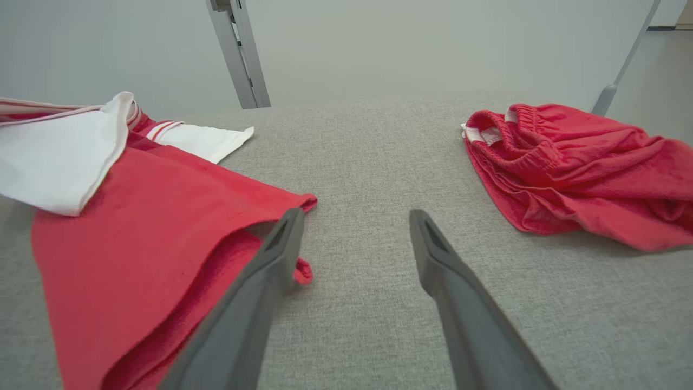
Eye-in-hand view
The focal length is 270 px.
> Roughly how far is the surface at x=227, y=239 from the surface at x=350, y=134 in the actual scene (centimetres)? A rough figure will do.
19 centimetres
> For my depth test, please say which of the surface at x=350, y=134 and the surface at x=101, y=13 is the farther object.
The surface at x=101, y=13
> Give me the direct distance from the surface at x=331, y=107 to the surface at x=101, y=13. Report lengths in centimetres. A rough figure will do.
59 centimetres
> Checking: how far is the surface at x=61, y=167 from my camera right now (centimetres)? A rough figure will do.
22 centimetres
> camera to the surface at x=331, y=107 distance pls
Report lengths in centimetres. A rough figure will do.
37 centimetres
> I want to know how far the surface at x=303, y=164 is from the camera. Report lengths in centimetres. A rough figure will do.
26 centimetres
